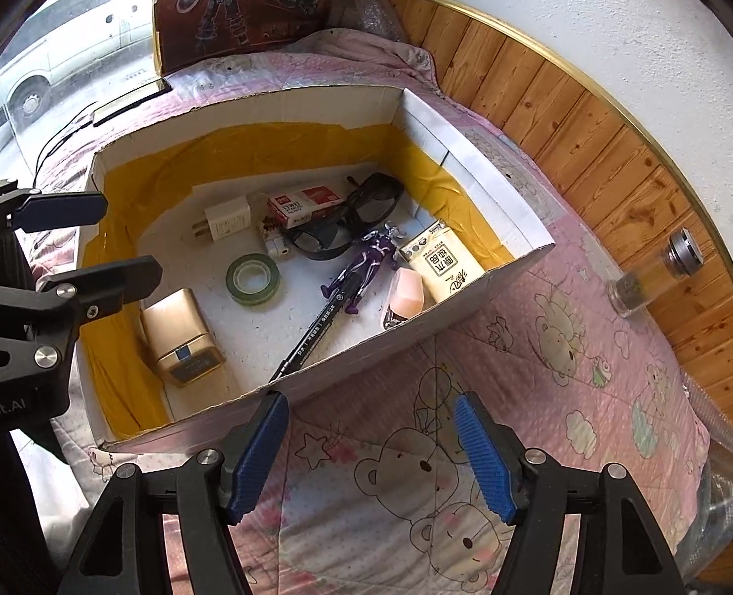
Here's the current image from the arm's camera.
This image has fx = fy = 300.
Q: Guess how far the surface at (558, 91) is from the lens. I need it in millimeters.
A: Close to 369 millimeters.
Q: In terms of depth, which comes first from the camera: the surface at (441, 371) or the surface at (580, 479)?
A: The surface at (580, 479), by the look of it.
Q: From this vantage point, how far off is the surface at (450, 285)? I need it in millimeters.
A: The camera is 262 millimeters from the surface at (450, 285).
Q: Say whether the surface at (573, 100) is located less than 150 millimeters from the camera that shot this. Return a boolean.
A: false
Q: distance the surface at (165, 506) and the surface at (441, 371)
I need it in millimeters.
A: The distance is about 236 millimeters.
